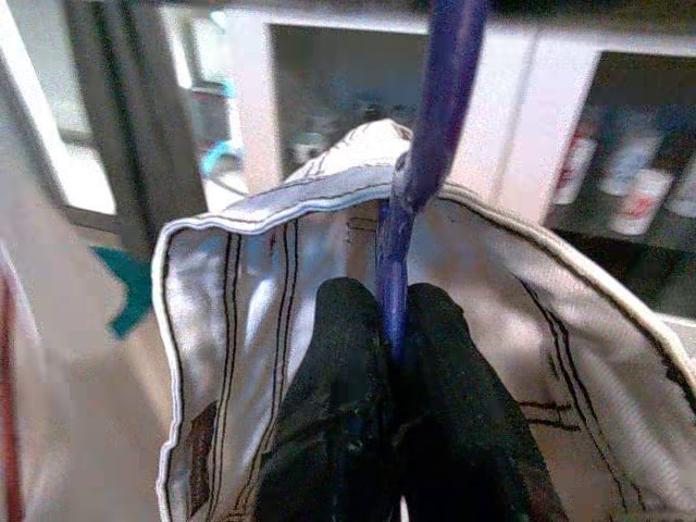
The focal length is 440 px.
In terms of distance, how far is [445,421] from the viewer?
61mm

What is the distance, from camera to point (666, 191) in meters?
0.642

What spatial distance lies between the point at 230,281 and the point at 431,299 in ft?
0.194

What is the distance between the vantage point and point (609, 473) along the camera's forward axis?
0.326 ft

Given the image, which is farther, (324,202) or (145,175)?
(145,175)

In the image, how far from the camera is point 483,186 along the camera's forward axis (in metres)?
0.569

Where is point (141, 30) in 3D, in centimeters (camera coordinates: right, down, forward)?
(-40.2, -43.8, 85.2)

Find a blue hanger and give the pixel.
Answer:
(440, 98)

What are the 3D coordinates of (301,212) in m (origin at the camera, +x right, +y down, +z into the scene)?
(-0.010, -0.009, 0.093)

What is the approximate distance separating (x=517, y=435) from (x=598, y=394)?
5.1cm

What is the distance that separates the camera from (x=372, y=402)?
0.061 meters

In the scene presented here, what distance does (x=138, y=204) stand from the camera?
1095 millimetres

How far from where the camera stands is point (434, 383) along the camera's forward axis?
0.065 metres

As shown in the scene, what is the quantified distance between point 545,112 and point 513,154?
0.059 m

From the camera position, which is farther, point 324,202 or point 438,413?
point 324,202

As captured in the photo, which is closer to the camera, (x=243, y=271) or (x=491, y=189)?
(x=243, y=271)

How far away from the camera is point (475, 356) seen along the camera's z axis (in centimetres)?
6.9
